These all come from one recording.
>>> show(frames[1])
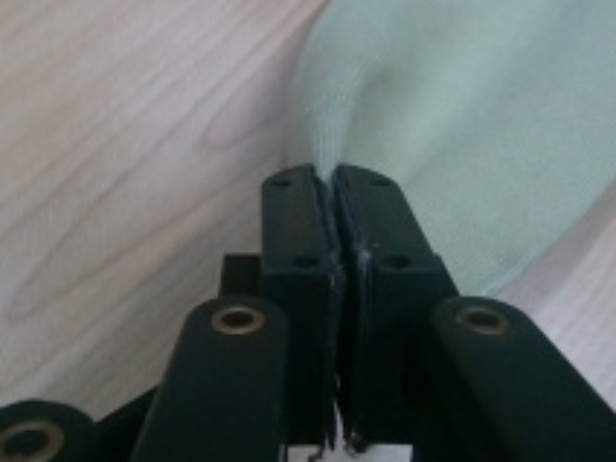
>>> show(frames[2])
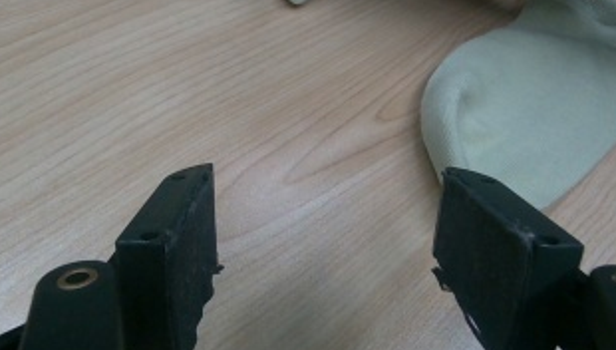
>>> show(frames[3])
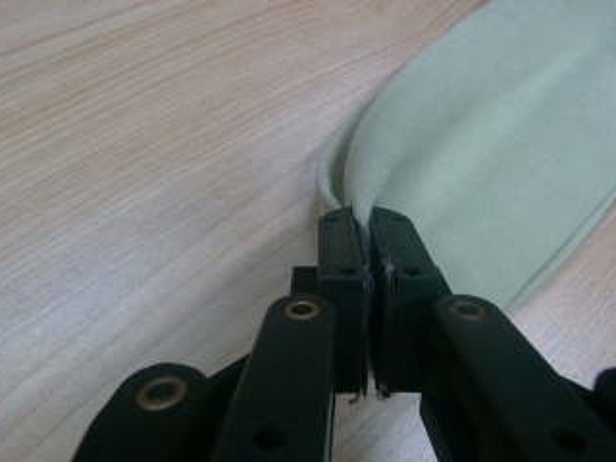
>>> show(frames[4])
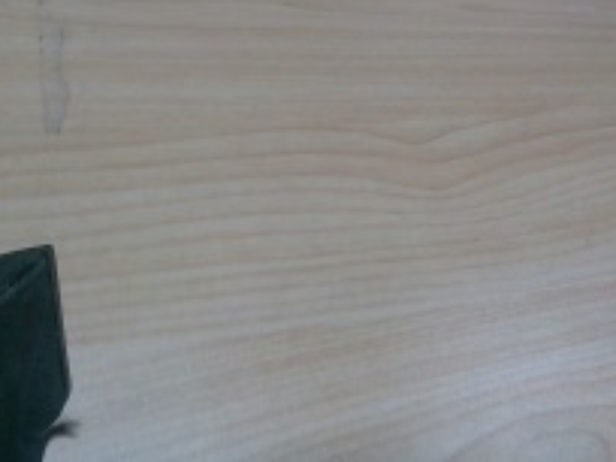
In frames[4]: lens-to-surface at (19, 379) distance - 3.0 inches
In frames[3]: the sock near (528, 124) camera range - 5.2 inches
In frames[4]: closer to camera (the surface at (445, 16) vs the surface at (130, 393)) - the surface at (130, 393)
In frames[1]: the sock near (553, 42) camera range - 6.0 inches
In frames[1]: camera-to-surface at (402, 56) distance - 5.3 inches
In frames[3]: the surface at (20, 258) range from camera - 4.7 inches
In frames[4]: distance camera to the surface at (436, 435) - 5.8 inches
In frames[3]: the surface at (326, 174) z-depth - 5.0 inches
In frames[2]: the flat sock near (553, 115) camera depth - 7.6 inches
